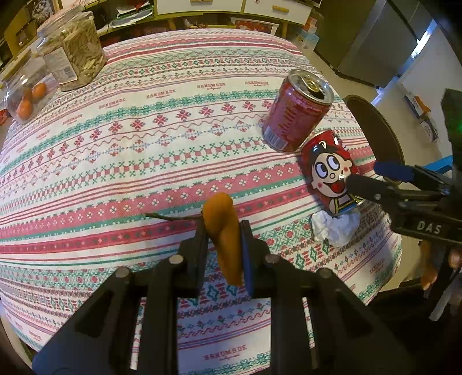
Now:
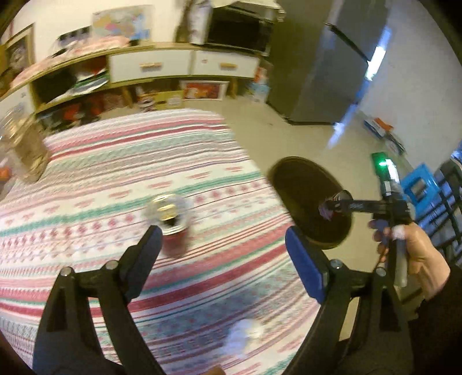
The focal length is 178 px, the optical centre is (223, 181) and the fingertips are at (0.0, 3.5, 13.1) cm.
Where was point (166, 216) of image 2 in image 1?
[312, 86]
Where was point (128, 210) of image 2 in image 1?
[225, 100]
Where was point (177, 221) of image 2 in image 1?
[322, 96]
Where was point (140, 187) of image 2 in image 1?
[235, 82]
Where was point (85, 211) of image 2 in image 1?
[163, 101]
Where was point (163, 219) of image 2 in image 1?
[312, 89]
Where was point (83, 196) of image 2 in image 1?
[160, 87]
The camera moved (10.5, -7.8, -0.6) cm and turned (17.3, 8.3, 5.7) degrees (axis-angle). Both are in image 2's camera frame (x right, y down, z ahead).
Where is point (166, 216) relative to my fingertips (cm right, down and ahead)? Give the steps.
In image 1: (312, 86)
Lens distortion: too large to triangulate
Estimated depth: about 16.2 cm
Right of the camera: about -5.4 cm
Down from the camera: about 3.4 cm
From the fingertips = (right, down, depth) - fingertips = (-5.4, 3.4, 16.2) - (0.0, 3.5, 13.1) = (-5.4, -0.1, 3.1) cm
Between the fingers? no
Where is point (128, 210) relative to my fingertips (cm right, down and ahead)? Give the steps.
In image 1: (225, 100)
Lens distortion: too large to triangulate
Estimated depth: about 23.7 cm
Right of the camera: about -14.2 cm
Down from the camera: about 4.4 cm
From the fingertips = (right, down, depth) - fingertips = (-14.2, 4.4, 23.7) - (0.0, 3.5, 13.1) = (-14.2, 0.9, 10.6) cm
Between the fingers? no
